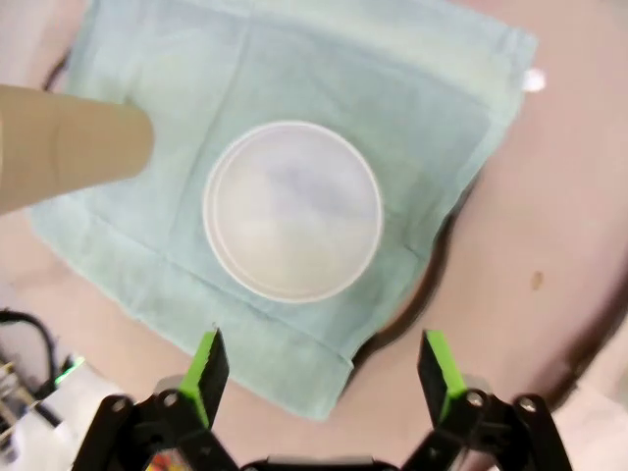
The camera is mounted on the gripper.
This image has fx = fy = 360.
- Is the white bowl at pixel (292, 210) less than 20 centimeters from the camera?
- No
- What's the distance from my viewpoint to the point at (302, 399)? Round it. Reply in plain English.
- Somewhere near 29 centimeters.
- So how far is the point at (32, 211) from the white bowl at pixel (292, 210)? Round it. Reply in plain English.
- Looks like 32 centimeters.
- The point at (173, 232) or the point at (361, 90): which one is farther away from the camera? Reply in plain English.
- Looks like the point at (173, 232).
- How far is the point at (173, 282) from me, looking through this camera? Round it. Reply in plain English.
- Roughly 31 centimeters from the viewpoint.
